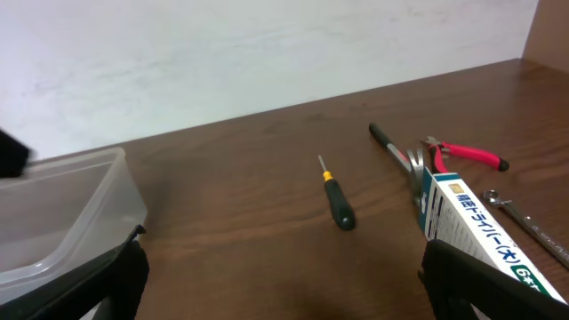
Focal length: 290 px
I need to center on the silver wrench at [524, 220]. Shift left or right?
right
How far must I push the gripper forward so the fingertips line up with the silver wrench at [524, 220]?
6in
